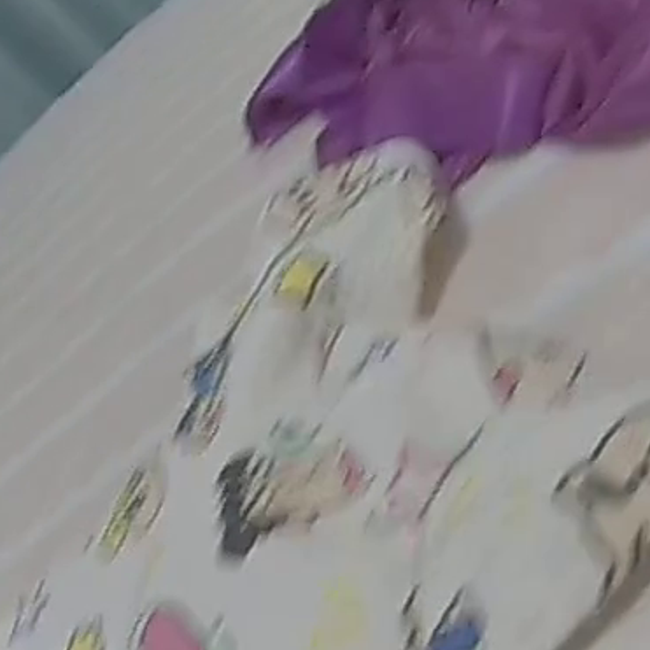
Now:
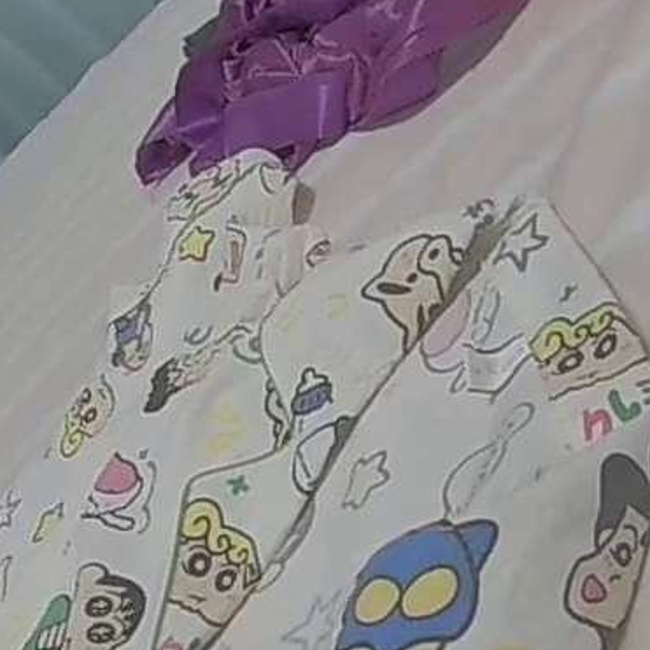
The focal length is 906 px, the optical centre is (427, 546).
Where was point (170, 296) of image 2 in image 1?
[256, 348]
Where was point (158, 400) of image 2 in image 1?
[238, 533]
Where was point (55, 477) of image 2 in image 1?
[92, 581]
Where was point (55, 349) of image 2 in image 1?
[120, 358]
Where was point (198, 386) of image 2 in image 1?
[297, 535]
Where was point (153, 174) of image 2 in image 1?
[265, 135]
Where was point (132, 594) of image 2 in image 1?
out of view
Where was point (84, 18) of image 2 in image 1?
out of view
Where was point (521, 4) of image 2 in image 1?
out of view
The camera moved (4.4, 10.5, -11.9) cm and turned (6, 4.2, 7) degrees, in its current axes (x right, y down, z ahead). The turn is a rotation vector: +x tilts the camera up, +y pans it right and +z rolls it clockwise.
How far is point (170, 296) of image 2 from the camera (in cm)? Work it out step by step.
In image 1: (256, 348)
Lens distortion: too large to triangulate
Depth by eye ≈ 45.3 cm
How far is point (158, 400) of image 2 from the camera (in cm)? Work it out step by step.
In image 1: (238, 533)
Lens distortion: too large to triangulate
Depth by eye ≈ 40.7 cm
